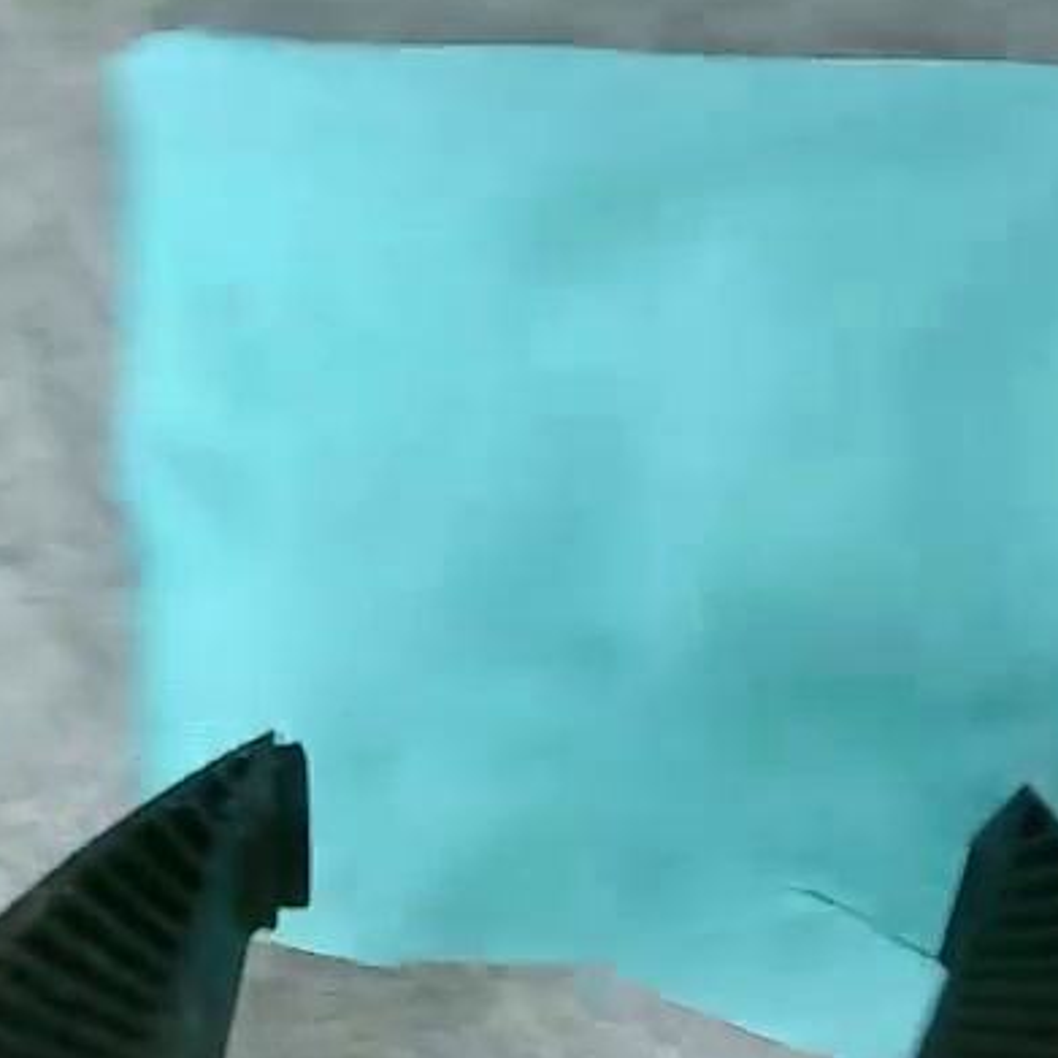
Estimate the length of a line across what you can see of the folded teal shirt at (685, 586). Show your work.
Actual size ≈ 16.5 cm
Edges: (671, 995), (704, 62)
Size in the image = √((704 − 671)² + (995 − 62)²) = 934 px
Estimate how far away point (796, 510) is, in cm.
19.4
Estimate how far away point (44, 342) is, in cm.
19.5
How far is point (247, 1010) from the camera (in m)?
0.246
